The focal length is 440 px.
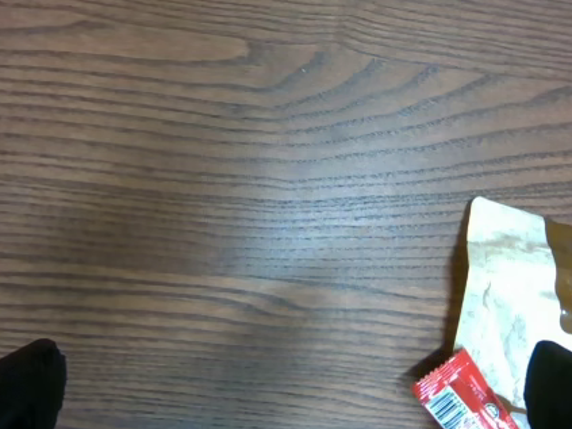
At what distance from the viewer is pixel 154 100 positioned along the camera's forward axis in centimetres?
22.2

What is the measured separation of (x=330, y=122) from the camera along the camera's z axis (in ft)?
0.755

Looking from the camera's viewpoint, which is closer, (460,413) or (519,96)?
(460,413)

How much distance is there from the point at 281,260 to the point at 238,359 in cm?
5.4

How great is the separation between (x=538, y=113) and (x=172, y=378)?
242 mm

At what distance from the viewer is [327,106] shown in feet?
0.757

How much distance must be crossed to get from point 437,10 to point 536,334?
17.7cm

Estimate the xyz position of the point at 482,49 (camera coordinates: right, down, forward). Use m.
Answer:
(0.109, -0.092, 0.241)

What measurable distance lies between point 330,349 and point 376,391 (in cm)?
3.3

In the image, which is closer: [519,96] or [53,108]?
[53,108]

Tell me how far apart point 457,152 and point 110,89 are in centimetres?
18.4

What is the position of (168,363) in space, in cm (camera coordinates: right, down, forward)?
(-5.8, 7.3, 21.6)

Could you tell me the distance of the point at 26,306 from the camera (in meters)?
0.211

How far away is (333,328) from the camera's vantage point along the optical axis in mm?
225

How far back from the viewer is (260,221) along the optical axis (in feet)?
0.735

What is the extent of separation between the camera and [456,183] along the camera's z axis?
0.236m

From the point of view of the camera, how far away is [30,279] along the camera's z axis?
21.2 centimetres

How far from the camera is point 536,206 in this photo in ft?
0.786

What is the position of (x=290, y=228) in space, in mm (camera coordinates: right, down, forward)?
(2, 7, 225)

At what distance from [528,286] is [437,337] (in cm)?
5.2
